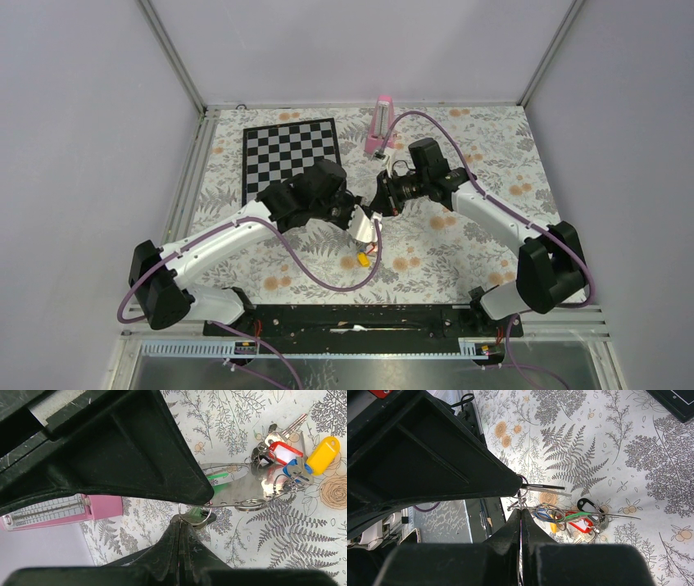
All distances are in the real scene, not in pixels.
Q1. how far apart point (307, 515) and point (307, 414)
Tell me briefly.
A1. Estimated: 118 mm.

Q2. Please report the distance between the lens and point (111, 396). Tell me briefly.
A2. Approximately 102 mm.

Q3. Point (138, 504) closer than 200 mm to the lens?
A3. No.

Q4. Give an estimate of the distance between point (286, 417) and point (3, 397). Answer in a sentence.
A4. It's about 267 mm.

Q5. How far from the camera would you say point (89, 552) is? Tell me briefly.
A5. Depth: 640 mm.

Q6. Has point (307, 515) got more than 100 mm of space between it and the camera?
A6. Yes.

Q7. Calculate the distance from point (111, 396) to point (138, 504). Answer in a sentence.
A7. They're about 364 mm apart.

